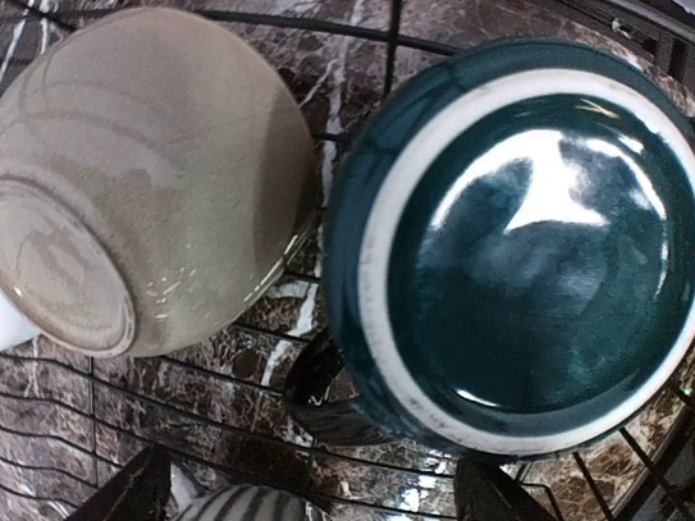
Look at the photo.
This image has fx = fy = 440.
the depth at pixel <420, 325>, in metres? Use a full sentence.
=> Relative to the camera, pixel <420, 325> sits at a depth of 0.072 metres.
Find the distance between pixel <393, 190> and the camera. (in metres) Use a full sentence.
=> Pixel <393, 190> lies at roughly 0.066 metres from the camera.
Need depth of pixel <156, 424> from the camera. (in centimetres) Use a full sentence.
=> The camera sees pixel <156, 424> at a depth of 21.3 centimetres.
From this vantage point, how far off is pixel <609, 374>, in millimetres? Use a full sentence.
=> Seen from the camera, pixel <609, 374> lies at a depth of 72 millimetres.
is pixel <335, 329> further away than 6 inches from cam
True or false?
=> False.
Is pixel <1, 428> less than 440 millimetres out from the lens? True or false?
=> True.
